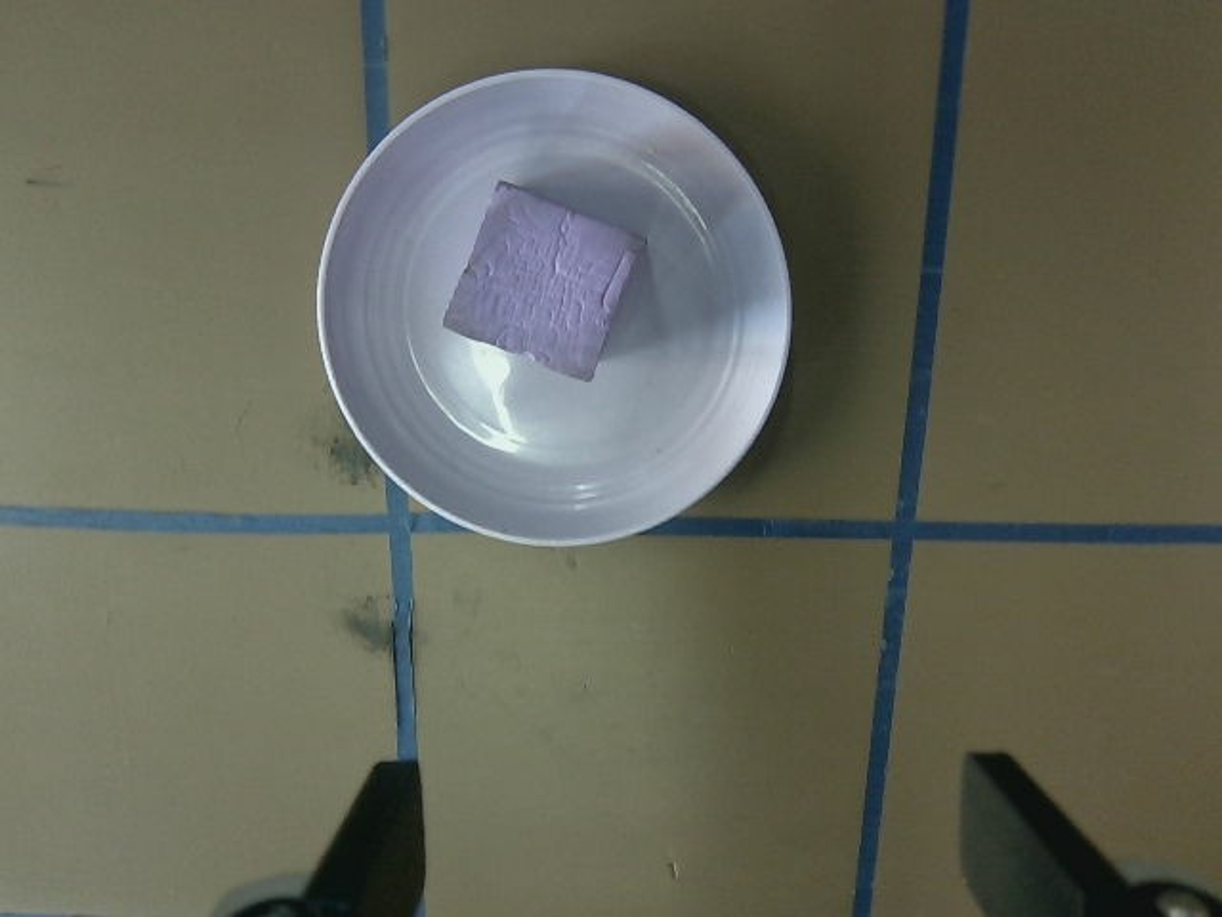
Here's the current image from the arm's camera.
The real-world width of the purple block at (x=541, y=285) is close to 6 cm.
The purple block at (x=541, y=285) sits 34 cm from the camera.
